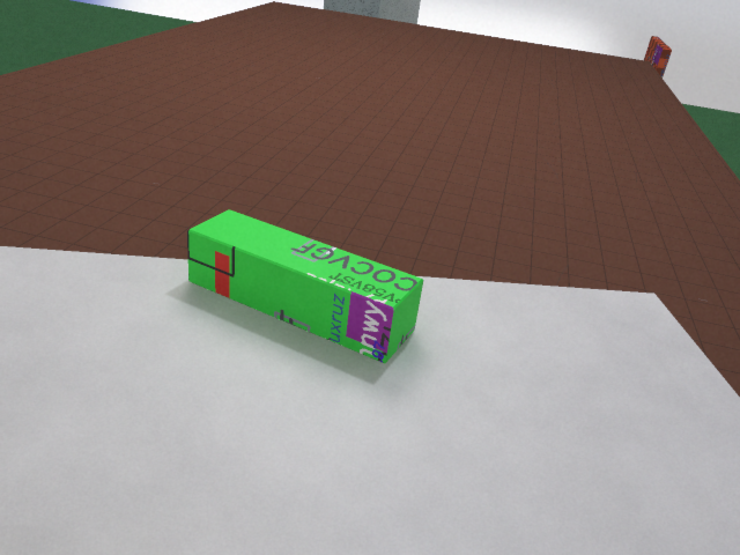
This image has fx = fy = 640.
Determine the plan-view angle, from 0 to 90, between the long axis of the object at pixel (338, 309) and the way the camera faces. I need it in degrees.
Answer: 66
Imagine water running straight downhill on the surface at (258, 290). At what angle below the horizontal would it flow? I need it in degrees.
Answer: 90
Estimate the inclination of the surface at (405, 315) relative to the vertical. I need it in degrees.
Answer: 0
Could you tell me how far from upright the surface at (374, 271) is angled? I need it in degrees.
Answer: 90
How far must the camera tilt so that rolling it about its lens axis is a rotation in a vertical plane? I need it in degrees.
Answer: 30
